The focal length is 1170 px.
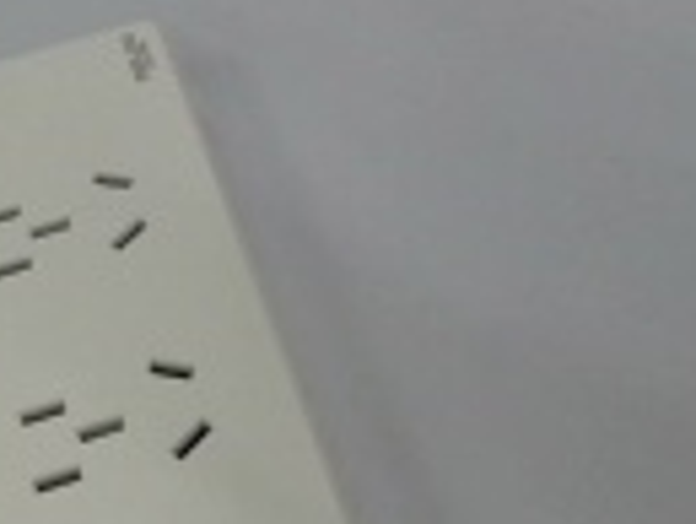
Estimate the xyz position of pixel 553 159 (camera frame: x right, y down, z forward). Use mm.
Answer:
(43, -23, 260)

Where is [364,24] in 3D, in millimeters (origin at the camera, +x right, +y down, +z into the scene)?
(4, -58, 283)

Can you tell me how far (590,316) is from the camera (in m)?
0.239

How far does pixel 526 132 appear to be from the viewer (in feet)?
0.867

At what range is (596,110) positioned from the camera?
0.876 ft

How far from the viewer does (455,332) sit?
23.7 cm

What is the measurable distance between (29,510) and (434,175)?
0.113m

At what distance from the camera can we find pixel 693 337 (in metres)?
0.237

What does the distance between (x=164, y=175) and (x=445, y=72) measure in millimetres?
79

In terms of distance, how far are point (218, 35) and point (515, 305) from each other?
0.324 feet

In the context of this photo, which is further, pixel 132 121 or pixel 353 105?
pixel 353 105

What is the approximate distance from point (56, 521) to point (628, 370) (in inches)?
4.33

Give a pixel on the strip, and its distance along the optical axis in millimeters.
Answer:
[67, 440], 197 millimeters

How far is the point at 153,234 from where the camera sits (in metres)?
0.220

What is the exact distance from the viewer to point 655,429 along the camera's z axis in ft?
0.742

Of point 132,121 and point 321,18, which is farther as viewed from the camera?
point 321,18

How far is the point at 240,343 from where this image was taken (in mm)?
208
